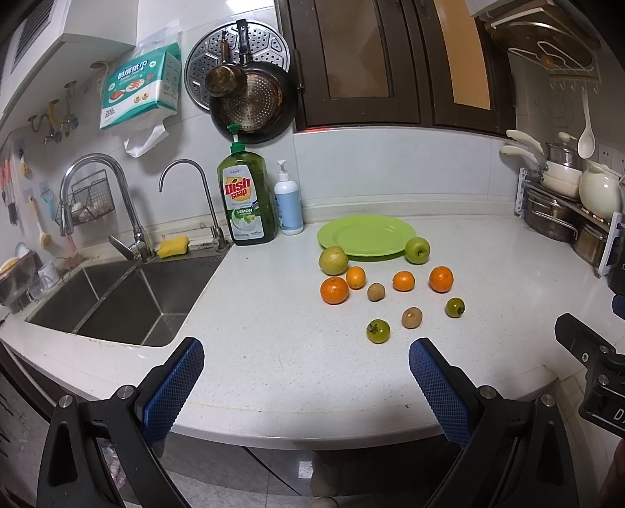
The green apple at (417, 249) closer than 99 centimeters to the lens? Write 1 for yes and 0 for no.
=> 1
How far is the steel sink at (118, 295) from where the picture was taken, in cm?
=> about 53.6 centimeters
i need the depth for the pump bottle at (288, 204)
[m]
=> about 0.587 meters
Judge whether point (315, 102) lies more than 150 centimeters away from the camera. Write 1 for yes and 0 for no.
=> 0
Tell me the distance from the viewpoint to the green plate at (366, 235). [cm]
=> about 56.8 centimeters
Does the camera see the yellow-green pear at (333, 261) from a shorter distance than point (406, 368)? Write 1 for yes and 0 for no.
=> 0
